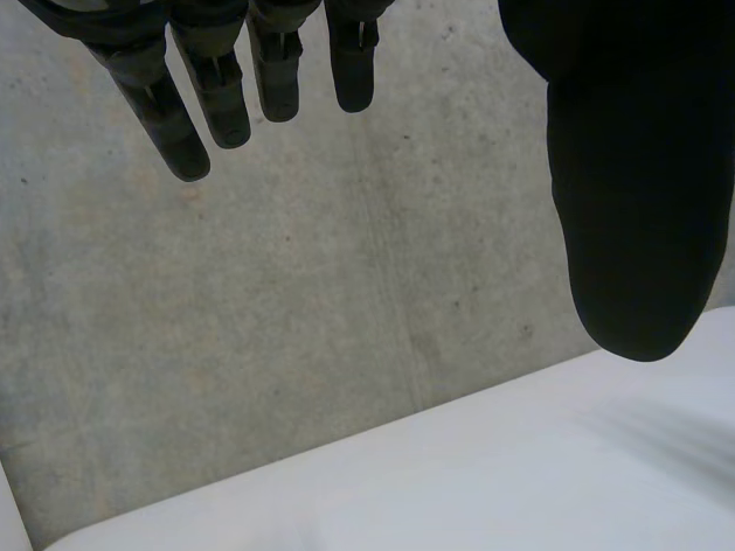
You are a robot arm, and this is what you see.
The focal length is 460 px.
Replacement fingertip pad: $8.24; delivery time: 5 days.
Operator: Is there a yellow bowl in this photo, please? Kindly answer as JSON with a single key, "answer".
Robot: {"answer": "no"}
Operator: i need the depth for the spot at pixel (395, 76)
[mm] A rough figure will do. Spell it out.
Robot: Six hundred ninety-five millimetres
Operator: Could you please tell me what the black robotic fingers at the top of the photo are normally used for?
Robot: They are normally used for grasping and holding objects.
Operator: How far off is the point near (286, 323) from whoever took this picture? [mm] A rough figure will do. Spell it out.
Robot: Six hundred seventy-six millimetres
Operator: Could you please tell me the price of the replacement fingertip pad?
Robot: It is $8.24.
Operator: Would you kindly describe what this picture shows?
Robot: Black robotic fingers extend into view from the top, over a mottled grey concrete-like surface with a smooth white surface along the bottom.
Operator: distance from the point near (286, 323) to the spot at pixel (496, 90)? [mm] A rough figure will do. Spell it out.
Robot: Four hundred ninety-six millimetres
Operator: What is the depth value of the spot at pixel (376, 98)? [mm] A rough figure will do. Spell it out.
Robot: Six hundred ninety-one millimetres
